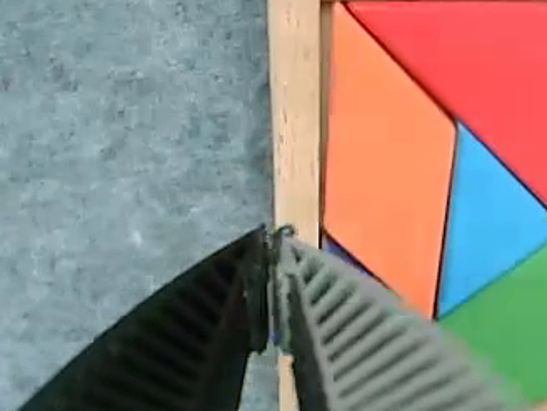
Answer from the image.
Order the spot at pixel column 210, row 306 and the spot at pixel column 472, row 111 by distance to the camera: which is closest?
The spot at pixel column 210, row 306

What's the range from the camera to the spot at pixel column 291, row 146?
Approx. 0.151 metres

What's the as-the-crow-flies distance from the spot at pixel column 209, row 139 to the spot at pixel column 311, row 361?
Approx. 0.072 metres

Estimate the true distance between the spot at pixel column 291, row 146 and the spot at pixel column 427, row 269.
Approx. 0.041 metres

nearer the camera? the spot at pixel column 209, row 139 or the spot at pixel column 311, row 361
The spot at pixel column 311, row 361

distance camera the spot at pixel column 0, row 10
Approx. 0.148 metres

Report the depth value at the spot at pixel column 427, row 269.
Approx. 0.164 metres

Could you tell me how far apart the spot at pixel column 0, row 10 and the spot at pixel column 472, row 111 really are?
Approx. 0.094 metres

